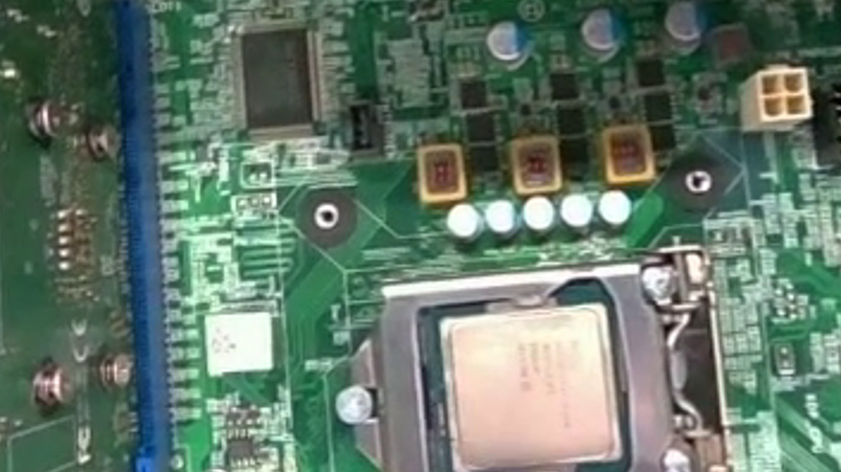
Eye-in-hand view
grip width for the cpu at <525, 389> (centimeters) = 3
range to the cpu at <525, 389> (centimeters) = 18
